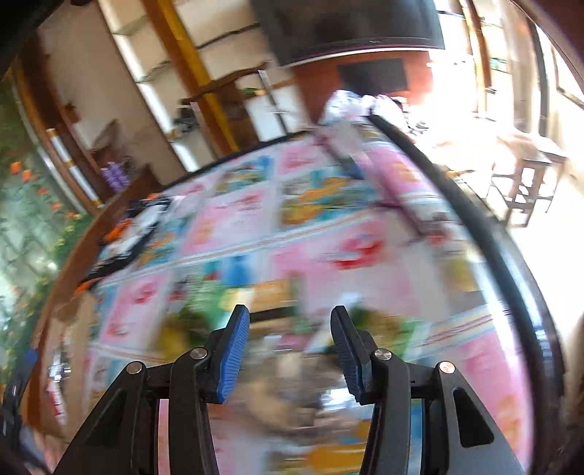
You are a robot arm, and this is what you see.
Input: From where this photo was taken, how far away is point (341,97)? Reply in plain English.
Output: It's roughly 113 cm from the lens.
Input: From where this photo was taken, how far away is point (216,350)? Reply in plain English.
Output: 8 cm, roughly.
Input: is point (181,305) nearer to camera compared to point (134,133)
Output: Yep.
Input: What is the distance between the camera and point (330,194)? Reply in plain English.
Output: It's 28 cm away.
